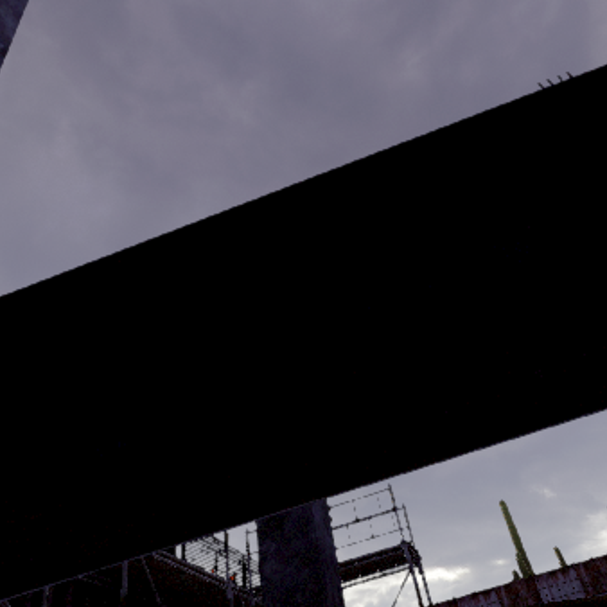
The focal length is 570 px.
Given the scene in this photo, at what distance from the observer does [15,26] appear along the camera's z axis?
3422 millimetres

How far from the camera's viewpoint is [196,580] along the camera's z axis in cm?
1261

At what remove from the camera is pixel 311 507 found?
5739 mm

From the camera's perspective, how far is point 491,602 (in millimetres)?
28071

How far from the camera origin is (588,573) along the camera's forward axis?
27.2 meters

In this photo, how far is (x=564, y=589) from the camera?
89.2 ft

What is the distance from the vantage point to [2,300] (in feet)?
3.35
